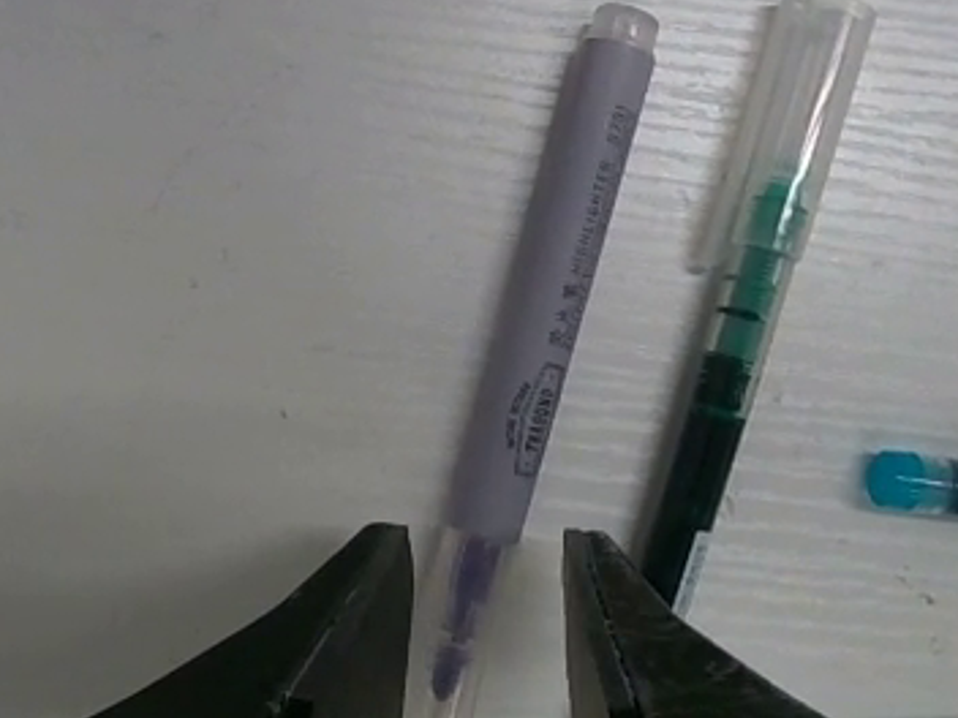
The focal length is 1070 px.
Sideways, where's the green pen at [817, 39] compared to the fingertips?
The TCP must translate sideways to align with the green pen at [817, 39], by 5.2cm right.
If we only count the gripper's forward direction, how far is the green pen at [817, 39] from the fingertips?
Projected onto the approach axis, the distance from the fingertips to the green pen at [817, 39] comes to 7.2cm.
